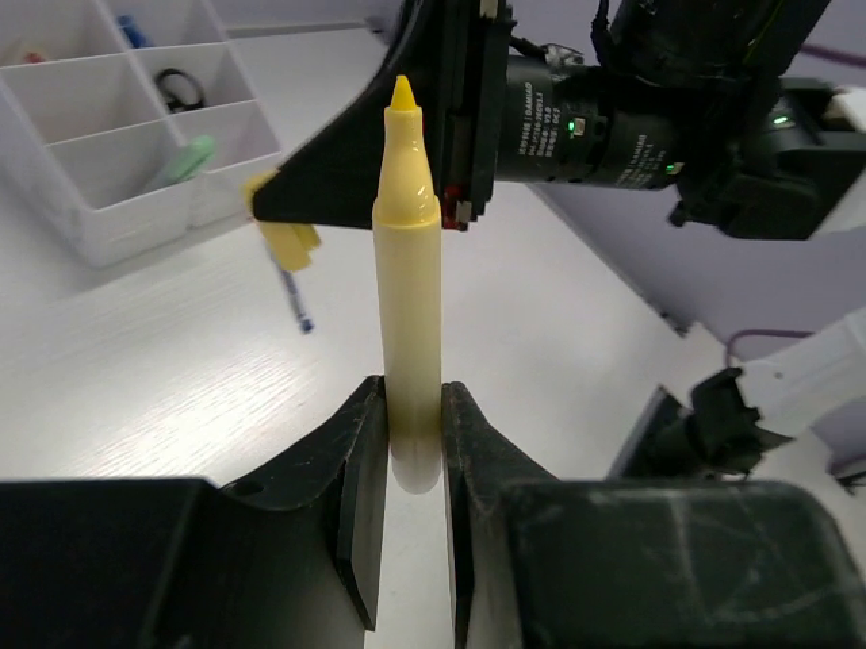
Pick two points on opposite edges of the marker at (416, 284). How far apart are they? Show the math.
True size ≈ 1.4 cm
Edges: (377, 285), (439, 284)
Size in the image = √((439 − 377)² + (285 − 284)²) = 62 px
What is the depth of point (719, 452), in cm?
50.9
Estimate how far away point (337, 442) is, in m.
0.096
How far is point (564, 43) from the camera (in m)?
0.745
